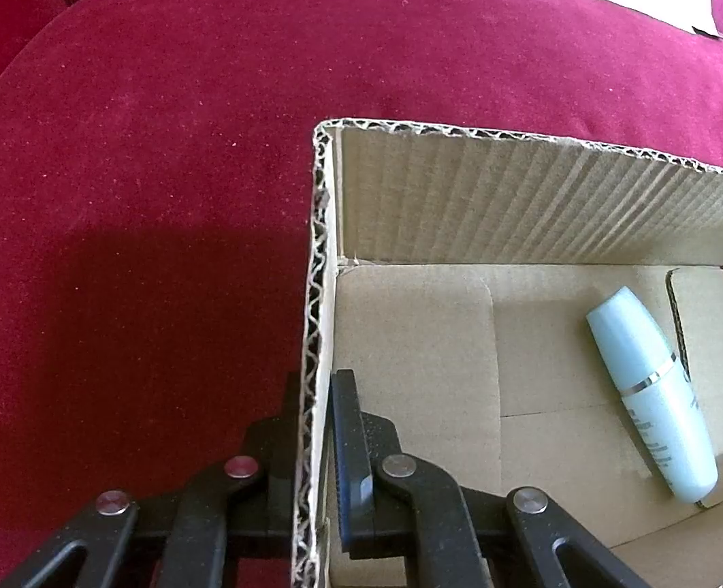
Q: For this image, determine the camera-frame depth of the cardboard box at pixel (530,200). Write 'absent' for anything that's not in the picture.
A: approx. 11.7 cm
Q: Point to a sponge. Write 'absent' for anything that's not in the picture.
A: absent
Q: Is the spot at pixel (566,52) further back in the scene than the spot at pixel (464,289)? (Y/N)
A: Y
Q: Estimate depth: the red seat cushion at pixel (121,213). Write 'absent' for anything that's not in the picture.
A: approx. 16.1 cm
